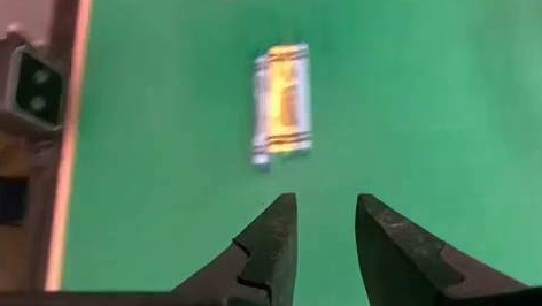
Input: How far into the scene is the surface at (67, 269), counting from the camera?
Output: 23.8cm
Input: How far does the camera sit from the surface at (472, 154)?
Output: 24.4cm
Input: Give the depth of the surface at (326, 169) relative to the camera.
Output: 24.7cm
